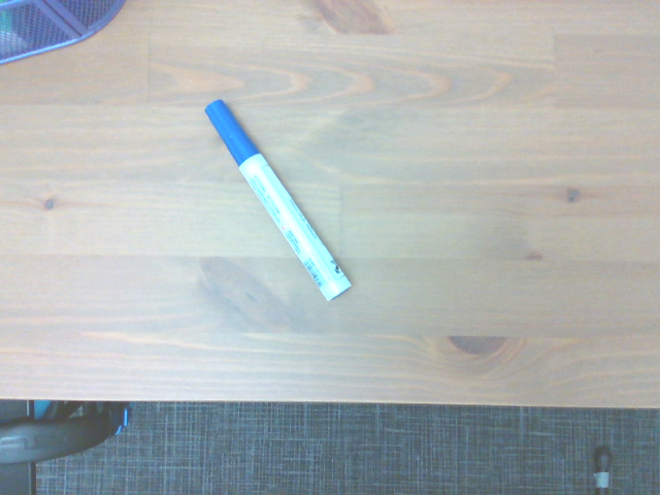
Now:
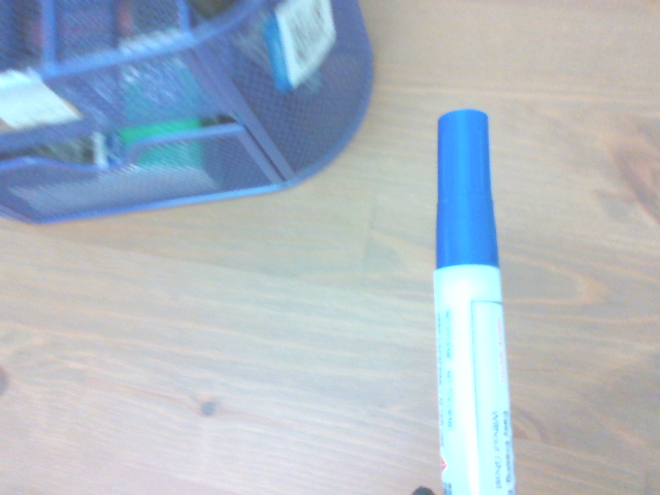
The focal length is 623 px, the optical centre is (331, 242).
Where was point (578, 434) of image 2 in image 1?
[302, 174]
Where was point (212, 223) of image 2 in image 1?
[28, 73]
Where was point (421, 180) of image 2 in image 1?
[179, 20]
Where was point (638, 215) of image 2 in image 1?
[324, 26]
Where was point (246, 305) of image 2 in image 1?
[68, 130]
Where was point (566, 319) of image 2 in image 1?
[287, 103]
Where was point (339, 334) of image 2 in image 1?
[140, 139]
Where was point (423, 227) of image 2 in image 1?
[186, 54]
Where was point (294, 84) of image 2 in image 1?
out of view
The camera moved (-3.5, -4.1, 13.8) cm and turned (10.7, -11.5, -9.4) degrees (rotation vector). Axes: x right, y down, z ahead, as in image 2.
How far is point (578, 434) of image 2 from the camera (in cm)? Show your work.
In image 1: (302, 174)
Lens distortion: small
Without the rotation = (302, 174) rotated by (-10.7, 11.5, 9.4) degrees = (430, 297)
Shift in x = 430 − 578 = -148 px
Pixels from centre = 430 − 331 = 99 px
Depth = (focal length × move right − pixels from centre × move ahead) / shift = (623 × (-3.5) − 99 × 13.8) / (-148) = (-2180.5 − 1366.2) / (-148) = -3546.7 / (-148) = 24.0 cm
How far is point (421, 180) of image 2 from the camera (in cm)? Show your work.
In image 1: (179, 20)
Lens distortion: small
Without the rotation = (179, 20) rotated by (-10.7, 11.5, 9.4) degrees = (337, 137)
Shift in x = 337 − 421 = -84 px
Pixels from centre = 337 − 331 = 6 px
Depth = (focal length × move right − pixels from centre × move ahead) / shift = (623 × (-3.5) − 6 × 13.8) / (-84) = (-2180.5 − 82.8) / (-84) = -2263.3 / (-84) = 26.9 cm
